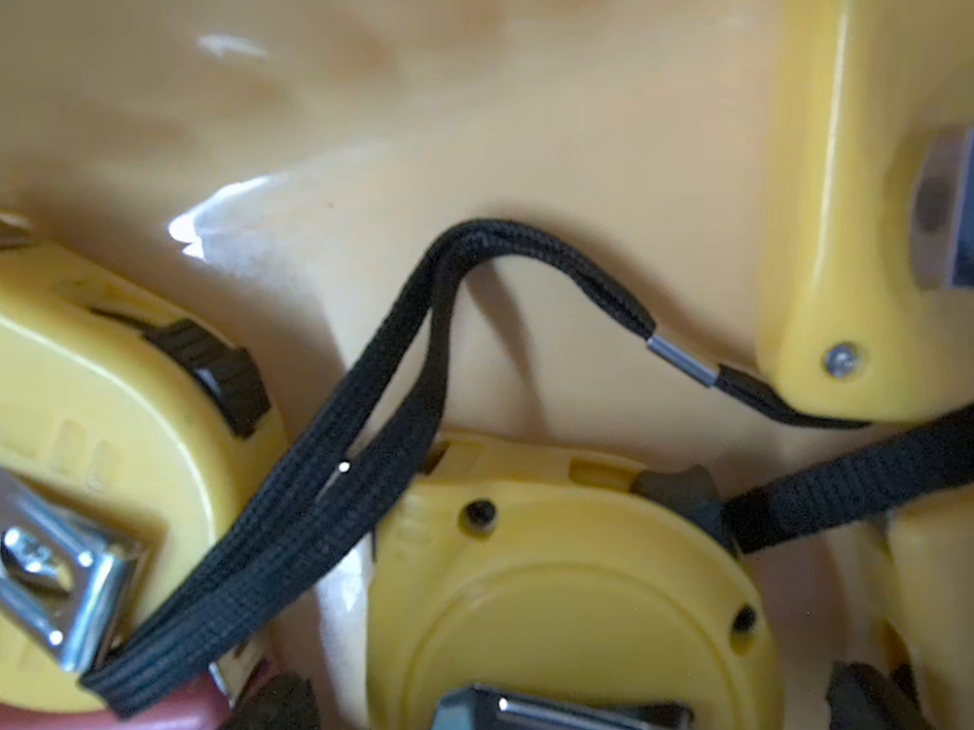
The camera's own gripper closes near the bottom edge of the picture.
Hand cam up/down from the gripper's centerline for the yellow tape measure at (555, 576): up
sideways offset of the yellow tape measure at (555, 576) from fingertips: left by 0.2 cm
